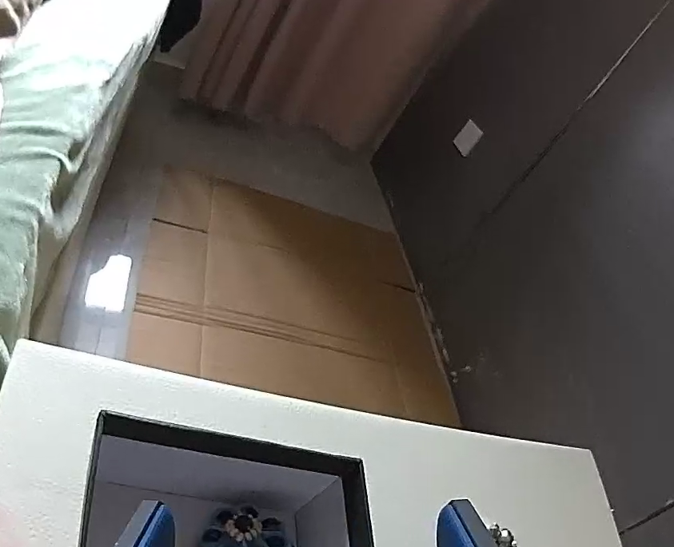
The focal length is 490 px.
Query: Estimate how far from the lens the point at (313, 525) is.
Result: Looks like 7.5 inches.
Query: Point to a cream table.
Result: (524, 480)
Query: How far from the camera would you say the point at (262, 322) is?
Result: Depth: 37.3 inches.
